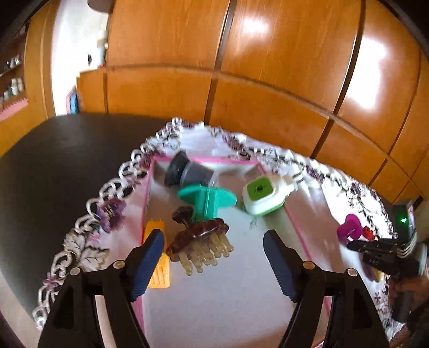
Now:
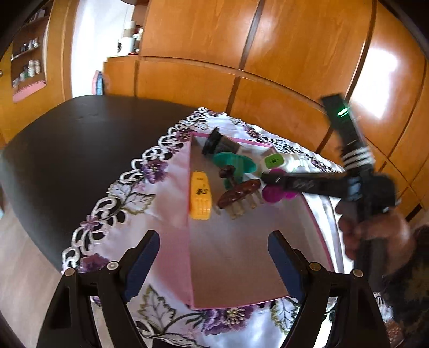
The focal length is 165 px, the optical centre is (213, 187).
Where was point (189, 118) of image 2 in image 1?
[158, 134]
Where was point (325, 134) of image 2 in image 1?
[321, 135]
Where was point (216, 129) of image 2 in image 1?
[181, 152]
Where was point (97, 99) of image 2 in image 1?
[70, 119]
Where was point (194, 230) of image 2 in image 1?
[154, 298]
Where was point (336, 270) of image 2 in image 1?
hidden
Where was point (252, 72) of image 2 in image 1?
[231, 72]
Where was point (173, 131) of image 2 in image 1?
[137, 155]
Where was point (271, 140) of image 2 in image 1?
[257, 152]
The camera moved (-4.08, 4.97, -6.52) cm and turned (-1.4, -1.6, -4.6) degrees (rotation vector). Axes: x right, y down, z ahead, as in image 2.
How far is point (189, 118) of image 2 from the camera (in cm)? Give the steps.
In image 1: (158, 134)
Lens distortion: too large to triangulate
Depth by eye ≈ 43.4 cm
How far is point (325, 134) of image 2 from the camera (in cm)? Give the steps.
In image 1: (321, 135)
Lens distortion: too large to triangulate
Depth by eye ≈ 49.5 cm
